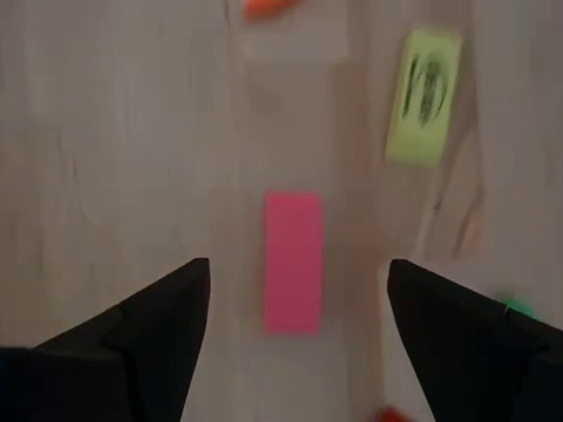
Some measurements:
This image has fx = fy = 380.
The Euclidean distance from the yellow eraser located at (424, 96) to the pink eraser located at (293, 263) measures 0.080 m.
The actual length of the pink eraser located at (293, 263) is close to 0.052 m.
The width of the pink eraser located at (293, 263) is 0.022 m.
